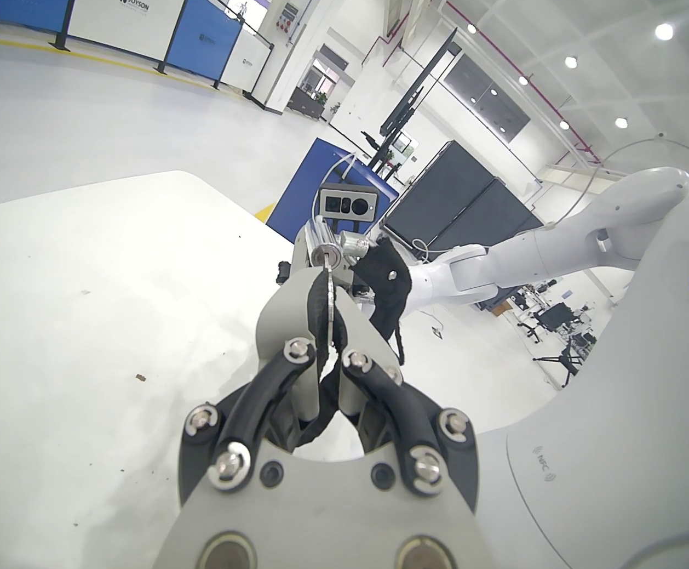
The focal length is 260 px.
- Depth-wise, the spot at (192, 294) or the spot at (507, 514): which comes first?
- The spot at (507, 514)
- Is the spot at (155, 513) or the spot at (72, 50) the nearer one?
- The spot at (155, 513)
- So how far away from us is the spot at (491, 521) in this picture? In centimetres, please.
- 27.7 centimeters
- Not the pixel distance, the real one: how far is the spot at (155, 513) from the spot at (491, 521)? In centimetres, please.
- 34.6 centimeters
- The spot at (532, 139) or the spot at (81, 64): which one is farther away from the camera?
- The spot at (532, 139)
